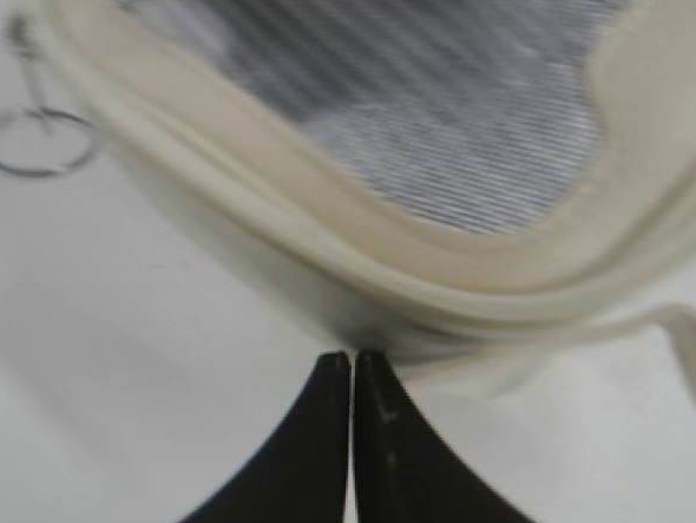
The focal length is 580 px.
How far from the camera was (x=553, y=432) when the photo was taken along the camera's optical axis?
22.6 cm

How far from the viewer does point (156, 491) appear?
9.14 inches

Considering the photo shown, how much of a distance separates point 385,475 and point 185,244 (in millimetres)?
205

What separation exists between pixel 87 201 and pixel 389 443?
0.236 meters

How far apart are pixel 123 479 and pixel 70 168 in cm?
14.7

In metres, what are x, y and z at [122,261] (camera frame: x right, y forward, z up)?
(-0.103, 0.263, 0.000)

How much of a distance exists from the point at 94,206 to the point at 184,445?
0.119m

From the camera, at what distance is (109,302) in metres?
0.258

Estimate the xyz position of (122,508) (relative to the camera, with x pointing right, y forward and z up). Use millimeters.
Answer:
(-88, 232, -96)

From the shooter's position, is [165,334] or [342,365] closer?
[342,365]

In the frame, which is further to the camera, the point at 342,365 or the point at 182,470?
the point at 182,470

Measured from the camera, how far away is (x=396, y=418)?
0.298ft

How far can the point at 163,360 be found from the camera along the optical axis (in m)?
0.248

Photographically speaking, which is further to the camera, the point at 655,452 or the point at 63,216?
the point at 63,216

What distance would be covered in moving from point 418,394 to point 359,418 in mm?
141

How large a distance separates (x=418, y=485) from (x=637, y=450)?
18.2cm

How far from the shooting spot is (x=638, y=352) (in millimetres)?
232

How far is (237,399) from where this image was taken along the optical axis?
0.787 ft

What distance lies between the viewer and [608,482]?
219 mm

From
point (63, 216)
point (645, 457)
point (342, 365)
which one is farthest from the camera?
point (63, 216)

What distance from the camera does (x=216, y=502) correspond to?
70mm

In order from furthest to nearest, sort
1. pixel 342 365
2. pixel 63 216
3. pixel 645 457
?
pixel 63 216 > pixel 645 457 > pixel 342 365

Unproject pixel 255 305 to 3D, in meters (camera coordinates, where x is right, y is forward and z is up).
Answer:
(-0.040, 0.251, -0.019)
